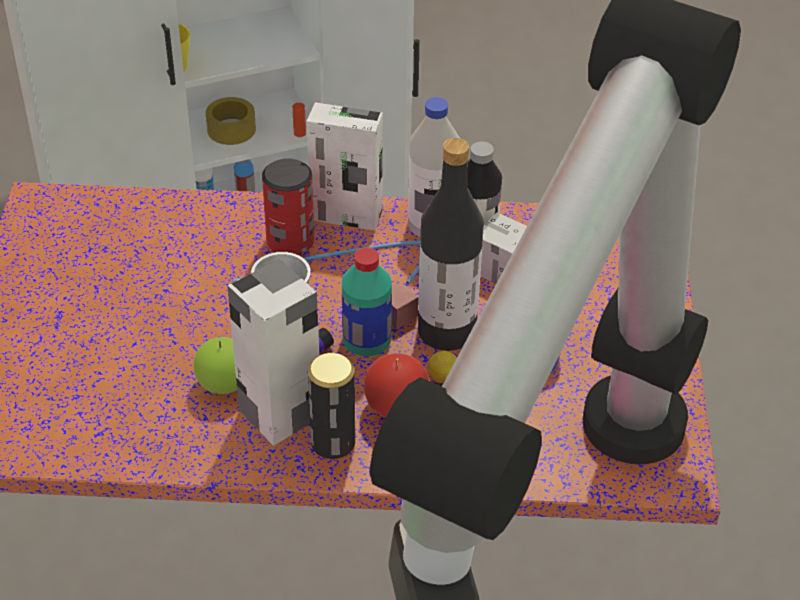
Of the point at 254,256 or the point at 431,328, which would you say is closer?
the point at 431,328

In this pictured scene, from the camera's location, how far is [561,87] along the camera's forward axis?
12.001ft

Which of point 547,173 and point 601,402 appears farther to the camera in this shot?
point 547,173

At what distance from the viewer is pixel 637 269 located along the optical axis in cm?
151.5

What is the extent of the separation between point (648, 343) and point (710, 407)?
133.6 centimetres

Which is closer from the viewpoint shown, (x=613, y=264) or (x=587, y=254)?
(x=587, y=254)

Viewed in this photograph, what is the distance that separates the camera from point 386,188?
9.838 feet

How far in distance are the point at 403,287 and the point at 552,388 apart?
0.773 ft

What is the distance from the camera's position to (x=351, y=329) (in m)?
1.844

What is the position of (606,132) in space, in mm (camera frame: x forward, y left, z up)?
(1223, -171, 139)

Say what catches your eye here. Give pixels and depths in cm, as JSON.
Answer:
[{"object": "ball", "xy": [441, 365], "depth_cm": 181.1}, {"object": "block", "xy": [403, 305], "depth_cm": 188.5}]

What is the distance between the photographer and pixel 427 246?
1773 millimetres

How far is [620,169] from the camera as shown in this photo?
1.211m

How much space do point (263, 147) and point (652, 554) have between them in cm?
117.0

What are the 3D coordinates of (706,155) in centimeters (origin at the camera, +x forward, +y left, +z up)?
(347.3, -72.1, 34.0)

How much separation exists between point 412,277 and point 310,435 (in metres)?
0.300

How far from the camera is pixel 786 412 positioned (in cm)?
290.1

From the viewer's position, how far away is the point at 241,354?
1.712 meters
